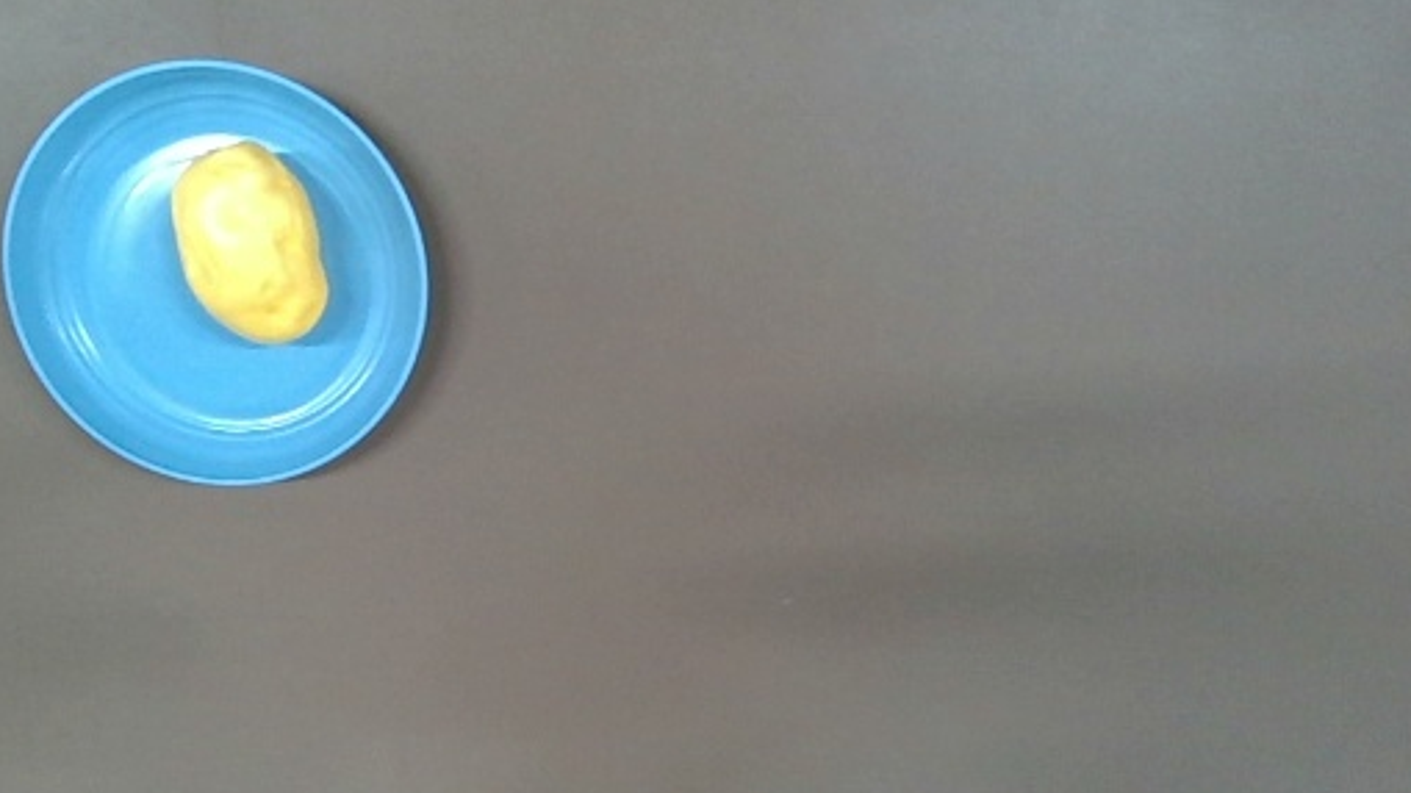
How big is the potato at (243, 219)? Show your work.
Real size ≈ 8.8 cm
Edge pixels: (225, 148), (274, 342)
Apparent size = sqrt((274 - 225)^2 + (342 - 148)^2) = 200 px
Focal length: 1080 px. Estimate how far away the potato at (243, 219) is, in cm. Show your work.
Depth = focal length * real size / apparent size = 1080 * 8.8 / 200 = 47.5 cm
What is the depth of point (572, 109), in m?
0.510
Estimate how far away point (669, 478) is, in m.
0.565
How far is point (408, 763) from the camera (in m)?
0.611
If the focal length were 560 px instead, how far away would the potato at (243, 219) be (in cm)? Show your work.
Depth = focal length * real size / apparent size = 560 * 8.8 / 200 = 24.6 cm
